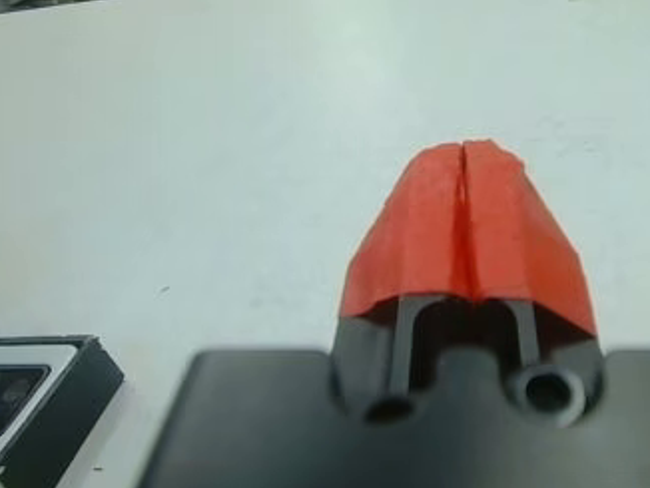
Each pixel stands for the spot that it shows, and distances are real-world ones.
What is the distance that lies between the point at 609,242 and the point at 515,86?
14.4 centimetres

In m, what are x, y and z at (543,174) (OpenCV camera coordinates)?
(0.091, -0.029, 0.239)

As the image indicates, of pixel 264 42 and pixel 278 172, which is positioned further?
pixel 264 42

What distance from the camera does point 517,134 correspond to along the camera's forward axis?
0.885 feet

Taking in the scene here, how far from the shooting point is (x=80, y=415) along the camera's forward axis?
0.201 m

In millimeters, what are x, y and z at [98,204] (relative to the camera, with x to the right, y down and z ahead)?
(-108, -20, 324)

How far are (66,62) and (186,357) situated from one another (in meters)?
0.429

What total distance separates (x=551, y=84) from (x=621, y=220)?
12.7 cm

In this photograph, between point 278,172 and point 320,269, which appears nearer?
point 320,269

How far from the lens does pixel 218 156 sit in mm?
334

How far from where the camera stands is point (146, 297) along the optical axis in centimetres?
25.0

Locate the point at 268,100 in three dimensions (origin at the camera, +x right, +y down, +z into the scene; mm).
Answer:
(-34, -89, 381)

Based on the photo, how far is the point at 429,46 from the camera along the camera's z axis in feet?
1.273

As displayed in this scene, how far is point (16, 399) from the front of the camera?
19.6 cm

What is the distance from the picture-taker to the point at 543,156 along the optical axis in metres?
0.249

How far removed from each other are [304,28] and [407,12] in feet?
0.282

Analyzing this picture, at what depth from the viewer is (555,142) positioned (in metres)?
0.256

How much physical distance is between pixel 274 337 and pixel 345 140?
0.136m

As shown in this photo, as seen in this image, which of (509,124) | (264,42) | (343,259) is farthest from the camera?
(264,42)

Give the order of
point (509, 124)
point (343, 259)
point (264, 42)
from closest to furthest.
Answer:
point (343, 259) → point (509, 124) → point (264, 42)

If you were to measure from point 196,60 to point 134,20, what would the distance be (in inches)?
7.55

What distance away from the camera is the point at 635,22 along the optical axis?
338mm

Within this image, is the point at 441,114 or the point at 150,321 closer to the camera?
the point at 150,321
